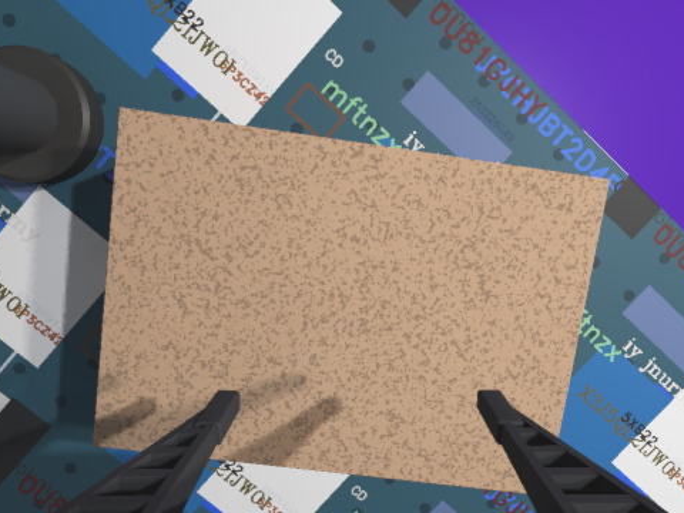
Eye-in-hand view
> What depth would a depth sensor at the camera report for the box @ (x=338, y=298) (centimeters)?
Maybe 22.7 cm.
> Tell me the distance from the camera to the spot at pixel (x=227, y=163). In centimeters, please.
Around 21.9 cm.
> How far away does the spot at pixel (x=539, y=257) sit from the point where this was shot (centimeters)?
22.4 cm.
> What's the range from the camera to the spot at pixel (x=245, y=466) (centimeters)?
Depth: 33.8 cm.
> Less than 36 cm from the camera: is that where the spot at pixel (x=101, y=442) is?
Yes
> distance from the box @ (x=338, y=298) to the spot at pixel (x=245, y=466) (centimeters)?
Just about 19.7 cm.
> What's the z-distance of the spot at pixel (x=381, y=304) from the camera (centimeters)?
Somewhere near 22.7 cm.
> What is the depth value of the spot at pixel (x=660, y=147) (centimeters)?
Depth: 113.3 cm.
